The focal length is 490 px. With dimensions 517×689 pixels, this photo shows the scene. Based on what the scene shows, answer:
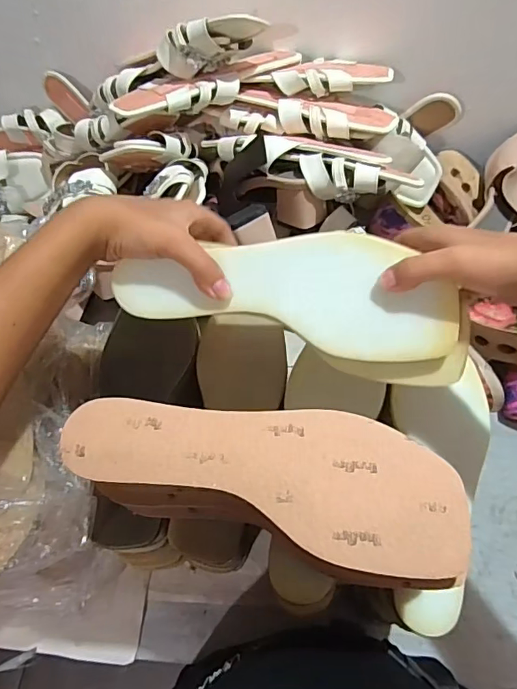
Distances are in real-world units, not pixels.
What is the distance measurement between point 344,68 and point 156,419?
0.526 m

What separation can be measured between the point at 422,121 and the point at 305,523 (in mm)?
610

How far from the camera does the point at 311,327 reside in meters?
0.341

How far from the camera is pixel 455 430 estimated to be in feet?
1.398

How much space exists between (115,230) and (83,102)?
506mm

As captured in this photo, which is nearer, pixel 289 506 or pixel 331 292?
pixel 289 506

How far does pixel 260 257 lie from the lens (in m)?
0.344

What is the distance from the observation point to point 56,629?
49.6cm

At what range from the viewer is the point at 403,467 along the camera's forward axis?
0.291 m

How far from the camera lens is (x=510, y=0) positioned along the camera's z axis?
57.9 centimetres

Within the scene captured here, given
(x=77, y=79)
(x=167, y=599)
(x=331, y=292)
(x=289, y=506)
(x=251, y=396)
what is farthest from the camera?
(x=77, y=79)

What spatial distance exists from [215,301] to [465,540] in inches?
8.43

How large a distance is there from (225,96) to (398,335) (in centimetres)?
40.9

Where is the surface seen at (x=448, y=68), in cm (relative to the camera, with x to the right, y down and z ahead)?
(24.7, -35.9, 64.2)

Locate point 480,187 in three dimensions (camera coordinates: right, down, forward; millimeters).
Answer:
(322, -228, 718)

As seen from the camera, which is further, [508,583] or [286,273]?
[508,583]

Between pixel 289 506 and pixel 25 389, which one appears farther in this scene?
pixel 25 389

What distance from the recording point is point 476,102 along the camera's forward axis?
688mm

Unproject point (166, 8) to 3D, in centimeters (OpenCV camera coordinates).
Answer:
(-12.3, -44.6, 65.7)

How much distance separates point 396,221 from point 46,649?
59.3cm

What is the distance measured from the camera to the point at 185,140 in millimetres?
618

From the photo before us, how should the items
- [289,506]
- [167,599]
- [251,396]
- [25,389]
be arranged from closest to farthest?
[289,506] → [25,389] → [251,396] → [167,599]

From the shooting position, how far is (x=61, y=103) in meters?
0.733
